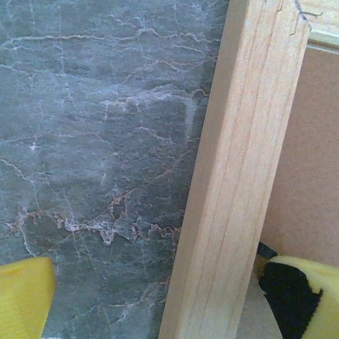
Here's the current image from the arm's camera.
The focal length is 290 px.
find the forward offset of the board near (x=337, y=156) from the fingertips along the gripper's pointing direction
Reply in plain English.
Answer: Along the tool axis, the board near (x=337, y=156) sits beyond the tool tip by 0.024 meters.
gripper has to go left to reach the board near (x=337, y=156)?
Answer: No.
